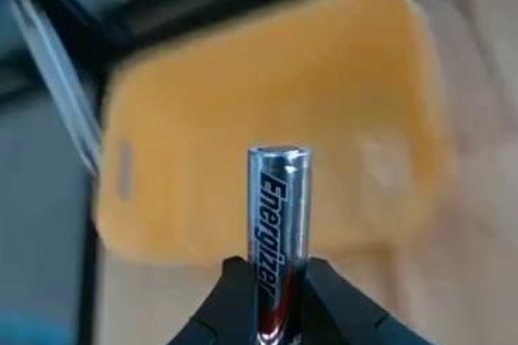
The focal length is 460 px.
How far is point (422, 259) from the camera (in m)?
0.269
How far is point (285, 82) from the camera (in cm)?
31.6
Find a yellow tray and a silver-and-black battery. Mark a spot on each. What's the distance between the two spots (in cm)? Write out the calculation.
Yellow tray: pixel (311, 75), depth ≈ 30.8 cm
Silver-and-black battery: pixel (276, 164), depth ≈ 9.0 cm
Offset across the image ≈ 9.0 cm
Depth offset = 30.8 - 9.0 = 21.8 cm
Straight-line distance = sqrt(offset across the image^2 + depth offset^2) = sqrt(9.0^2 + 21.8^2) = 23.6 cm
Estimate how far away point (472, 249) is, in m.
0.260
